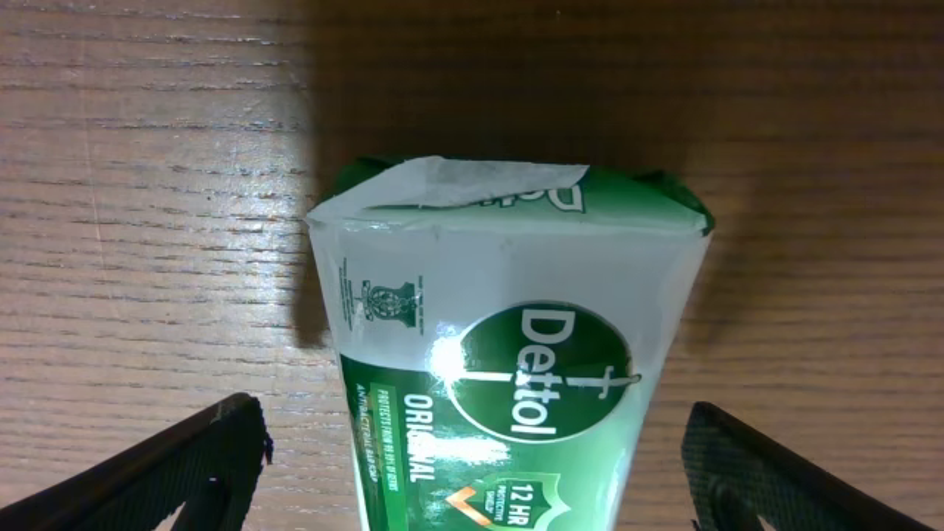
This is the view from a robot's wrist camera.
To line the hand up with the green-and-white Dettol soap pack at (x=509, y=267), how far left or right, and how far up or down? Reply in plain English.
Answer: Along its own axes, the gripper should go toward the green-and-white Dettol soap pack by 6 mm to the right and 45 mm up.
